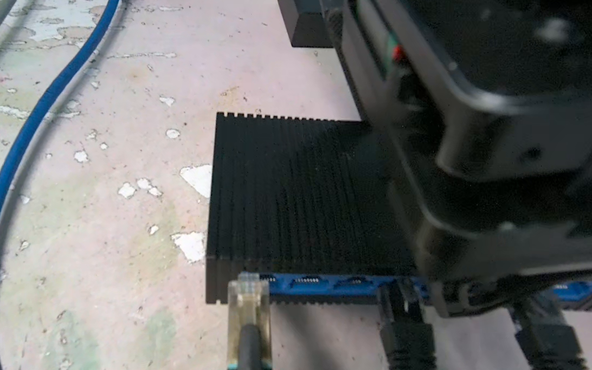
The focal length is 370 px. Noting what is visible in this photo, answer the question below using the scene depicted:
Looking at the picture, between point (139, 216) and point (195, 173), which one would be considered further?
point (195, 173)

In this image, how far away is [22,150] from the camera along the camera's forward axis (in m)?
0.159

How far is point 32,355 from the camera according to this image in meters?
0.128

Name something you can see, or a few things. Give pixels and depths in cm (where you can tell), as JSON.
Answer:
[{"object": "clear plug", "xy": [248, 306]}, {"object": "blue cable", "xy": [21, 140]}, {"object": "black adapter", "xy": [302, 13], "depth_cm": 24.0}, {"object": "black ribbed switch", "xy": [302, 196], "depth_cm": 12.6}]

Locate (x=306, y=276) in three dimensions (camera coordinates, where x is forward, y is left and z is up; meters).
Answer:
(0.112, -0.002, -0.026)

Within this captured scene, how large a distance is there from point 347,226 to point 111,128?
0.139 metres

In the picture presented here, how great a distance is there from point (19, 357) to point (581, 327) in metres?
0.257

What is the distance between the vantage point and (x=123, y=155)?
18.1 cm

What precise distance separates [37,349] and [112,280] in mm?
36

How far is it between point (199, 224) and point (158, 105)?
0.247 ft

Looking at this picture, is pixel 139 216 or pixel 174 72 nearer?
pixel 139 216

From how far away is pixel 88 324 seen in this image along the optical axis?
0.138 meters

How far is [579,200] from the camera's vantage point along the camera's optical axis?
64mm

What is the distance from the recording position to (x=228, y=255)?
0.108m

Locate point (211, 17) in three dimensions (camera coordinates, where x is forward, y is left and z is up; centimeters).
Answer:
(25.4, 6.1, 11.1)

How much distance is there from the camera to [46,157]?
0.552ft

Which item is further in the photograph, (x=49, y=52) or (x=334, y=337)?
(x=49, y=52)

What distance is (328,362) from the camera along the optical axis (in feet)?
0.519
